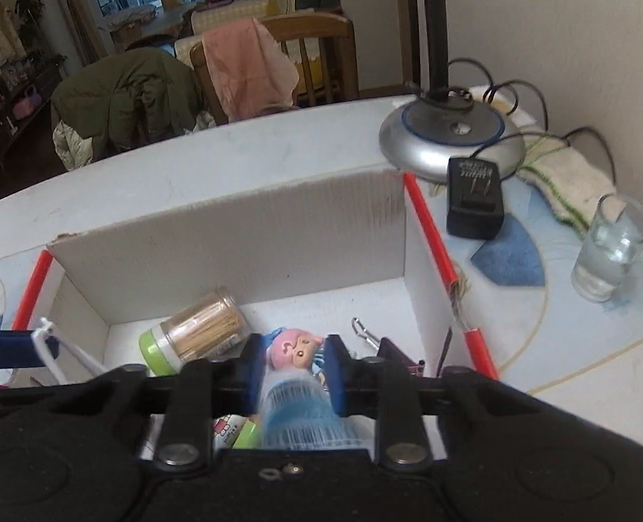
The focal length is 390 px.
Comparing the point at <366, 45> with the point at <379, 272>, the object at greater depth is the point at <366, 45>.
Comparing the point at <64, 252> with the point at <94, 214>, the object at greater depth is the point at <94, 214>.
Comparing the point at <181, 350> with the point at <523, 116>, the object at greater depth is the point at <523, 116>.
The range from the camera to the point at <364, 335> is 29.6 centimetres.
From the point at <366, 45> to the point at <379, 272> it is 196.5 centimetres.
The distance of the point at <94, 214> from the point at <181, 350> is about 32.0 centimetres.
